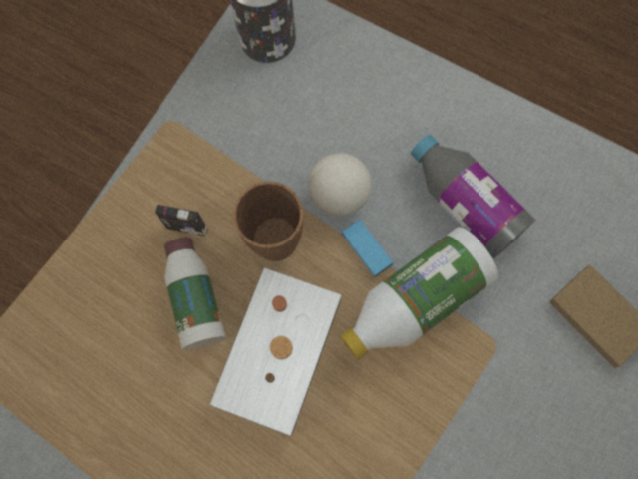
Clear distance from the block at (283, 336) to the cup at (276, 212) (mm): 9 millimetres
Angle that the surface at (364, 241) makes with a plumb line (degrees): 90°
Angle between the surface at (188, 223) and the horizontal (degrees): 89°
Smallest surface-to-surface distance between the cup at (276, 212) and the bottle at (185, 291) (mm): 49 millimetres
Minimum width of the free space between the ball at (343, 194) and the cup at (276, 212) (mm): 24 millimetres
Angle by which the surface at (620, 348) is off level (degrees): 0°
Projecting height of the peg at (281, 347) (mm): 10 millimetres
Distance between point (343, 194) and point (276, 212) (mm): 80 millimetres
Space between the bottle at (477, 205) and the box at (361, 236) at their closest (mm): 76 millimetres
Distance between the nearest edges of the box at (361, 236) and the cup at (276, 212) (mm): 45 millimetres
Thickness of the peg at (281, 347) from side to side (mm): 23 millimetres
